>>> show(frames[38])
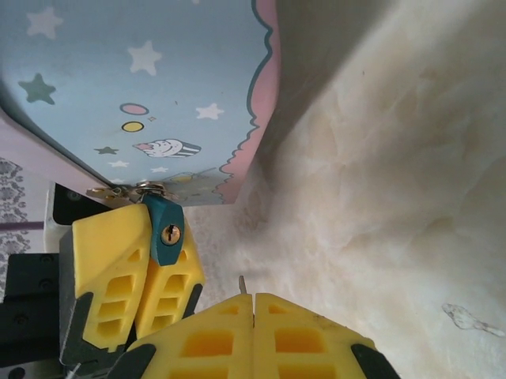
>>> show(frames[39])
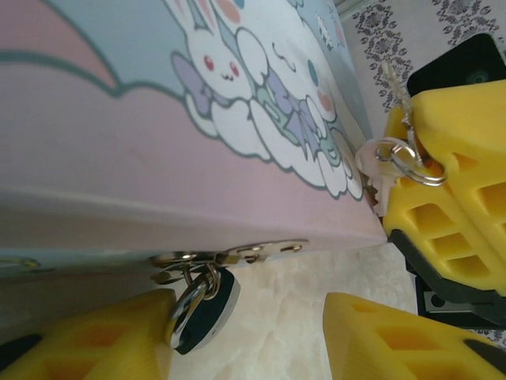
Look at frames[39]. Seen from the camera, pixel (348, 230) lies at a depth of 7.6 cm.
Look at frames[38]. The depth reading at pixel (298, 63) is 15.2 cm.
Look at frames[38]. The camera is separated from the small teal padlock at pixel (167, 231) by 12.4 cm.
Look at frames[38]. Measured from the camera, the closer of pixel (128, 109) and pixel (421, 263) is pixel (128, 109).
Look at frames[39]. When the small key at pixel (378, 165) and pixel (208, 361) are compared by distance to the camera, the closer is the small key at pixel (378, 165).
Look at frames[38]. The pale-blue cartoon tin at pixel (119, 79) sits 6.9 cm from the camera.
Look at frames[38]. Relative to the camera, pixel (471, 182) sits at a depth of 8.4 cm.
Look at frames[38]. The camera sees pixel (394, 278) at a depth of 11.6 cm.
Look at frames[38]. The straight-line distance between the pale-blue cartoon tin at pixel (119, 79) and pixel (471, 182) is 9.4 cm.
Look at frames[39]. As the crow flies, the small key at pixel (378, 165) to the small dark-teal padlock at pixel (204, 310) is 6.1 cm.
